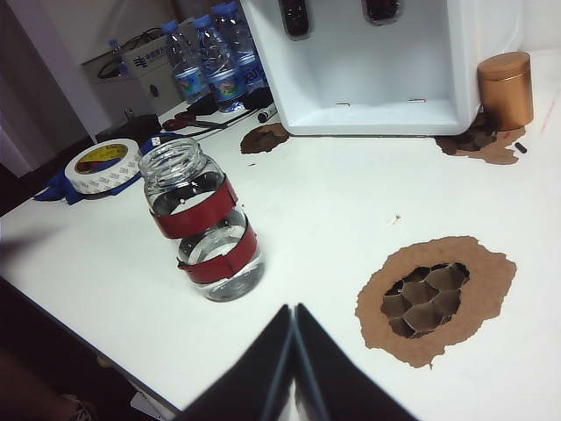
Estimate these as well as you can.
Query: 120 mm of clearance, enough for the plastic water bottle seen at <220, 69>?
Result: Yes.
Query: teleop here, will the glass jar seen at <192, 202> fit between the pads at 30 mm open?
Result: No.
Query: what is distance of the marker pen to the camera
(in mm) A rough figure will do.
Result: About 655 mm.
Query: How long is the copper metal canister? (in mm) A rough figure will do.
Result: About 73 mm.
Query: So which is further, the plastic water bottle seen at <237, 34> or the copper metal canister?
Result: The plastic water bottle.
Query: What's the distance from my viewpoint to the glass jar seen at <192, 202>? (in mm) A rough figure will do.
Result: About 285 mm.
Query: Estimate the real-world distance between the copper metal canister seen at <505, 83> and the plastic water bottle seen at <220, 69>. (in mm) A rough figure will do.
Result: About 489 mm.
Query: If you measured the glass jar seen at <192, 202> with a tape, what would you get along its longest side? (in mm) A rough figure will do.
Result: About 133 mm.
